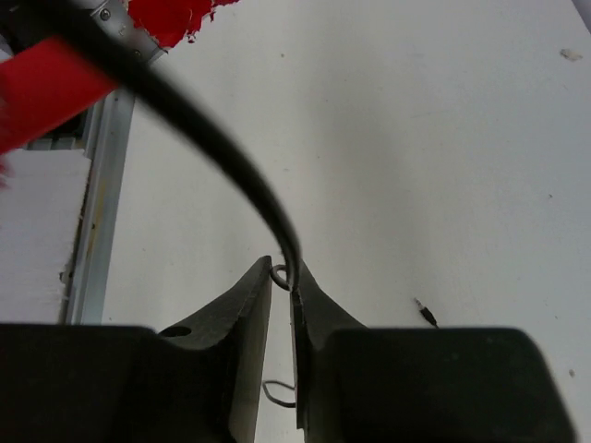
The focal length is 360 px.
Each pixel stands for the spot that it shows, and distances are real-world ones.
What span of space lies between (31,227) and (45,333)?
1.542 ft

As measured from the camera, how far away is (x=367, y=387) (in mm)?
33

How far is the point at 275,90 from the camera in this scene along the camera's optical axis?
19.83 inches

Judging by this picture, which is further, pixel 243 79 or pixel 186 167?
pixel 243 79

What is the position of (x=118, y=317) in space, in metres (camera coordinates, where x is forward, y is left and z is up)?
(0.374, 0.185, -0.094)

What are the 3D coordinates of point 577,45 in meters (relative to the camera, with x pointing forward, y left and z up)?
(0.552, -0.435, 0.280)

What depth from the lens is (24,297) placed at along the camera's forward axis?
1.244 ft

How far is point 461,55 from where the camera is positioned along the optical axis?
540 mm

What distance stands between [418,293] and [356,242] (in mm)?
86

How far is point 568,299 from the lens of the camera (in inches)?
15.38

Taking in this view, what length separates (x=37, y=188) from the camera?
43.3 centimetres

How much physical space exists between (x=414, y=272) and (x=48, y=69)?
367 millimetres

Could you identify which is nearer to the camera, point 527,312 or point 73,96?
point 73,96

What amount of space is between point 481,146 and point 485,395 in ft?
1.675

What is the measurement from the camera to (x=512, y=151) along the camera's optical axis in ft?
1.541

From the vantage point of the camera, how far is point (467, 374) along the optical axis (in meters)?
0.033

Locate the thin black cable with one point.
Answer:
(213, 129)

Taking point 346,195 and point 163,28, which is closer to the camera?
point 163,28
